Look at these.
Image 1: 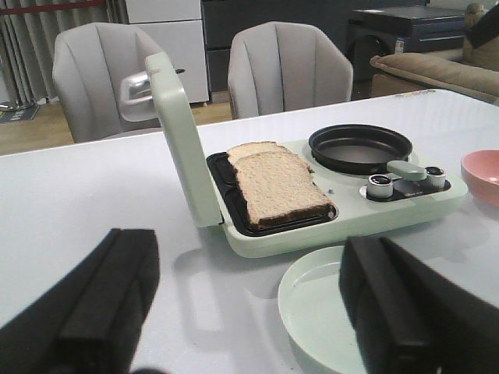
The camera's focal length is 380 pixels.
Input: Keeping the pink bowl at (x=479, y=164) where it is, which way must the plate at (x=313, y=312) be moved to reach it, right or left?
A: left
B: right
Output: B
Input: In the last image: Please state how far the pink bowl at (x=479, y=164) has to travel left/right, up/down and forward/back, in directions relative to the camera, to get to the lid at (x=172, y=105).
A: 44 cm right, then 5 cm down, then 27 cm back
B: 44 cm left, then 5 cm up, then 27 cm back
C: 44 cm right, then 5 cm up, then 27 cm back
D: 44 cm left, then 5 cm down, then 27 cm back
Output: B
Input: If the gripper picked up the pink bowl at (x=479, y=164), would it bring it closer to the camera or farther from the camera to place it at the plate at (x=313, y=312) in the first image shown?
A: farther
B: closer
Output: B
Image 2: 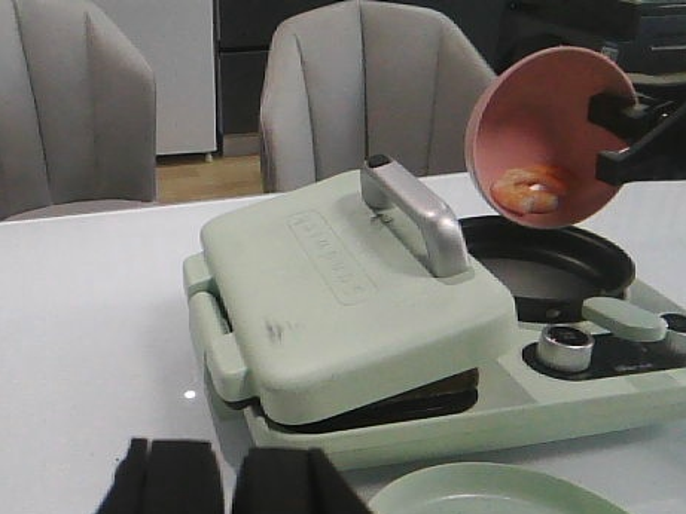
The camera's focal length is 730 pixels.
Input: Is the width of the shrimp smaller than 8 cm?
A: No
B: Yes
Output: B
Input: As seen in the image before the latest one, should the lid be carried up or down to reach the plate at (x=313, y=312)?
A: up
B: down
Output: B
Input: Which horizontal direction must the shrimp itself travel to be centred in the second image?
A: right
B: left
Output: B
